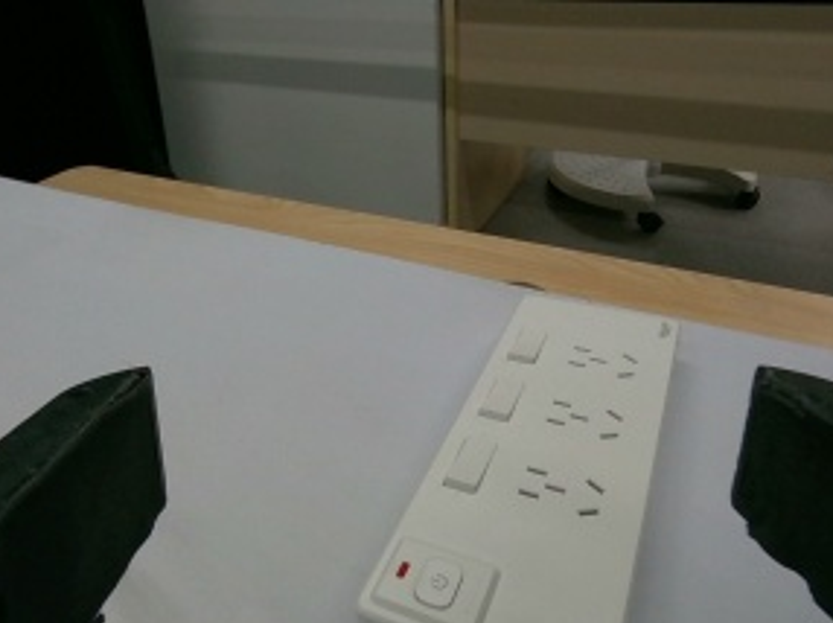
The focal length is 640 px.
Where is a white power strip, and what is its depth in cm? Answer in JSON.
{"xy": [493, 598], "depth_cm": 21.5}
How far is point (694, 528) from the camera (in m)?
0.262
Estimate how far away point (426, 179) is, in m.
1.601
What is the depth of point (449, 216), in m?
1.636
